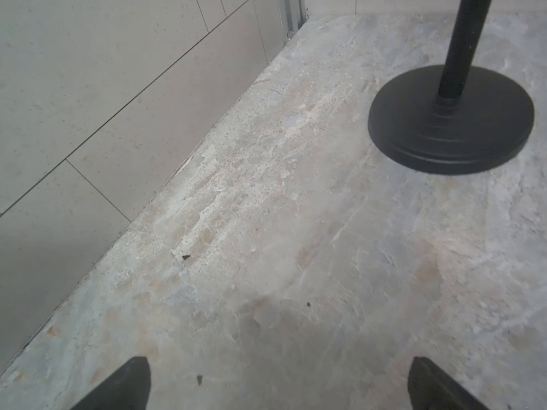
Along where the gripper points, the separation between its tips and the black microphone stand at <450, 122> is 14.6 cm.
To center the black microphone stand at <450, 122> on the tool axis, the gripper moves 12.7 cm right and 5.1 cm up.
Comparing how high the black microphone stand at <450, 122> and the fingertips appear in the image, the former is higher.
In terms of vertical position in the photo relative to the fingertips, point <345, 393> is further down.
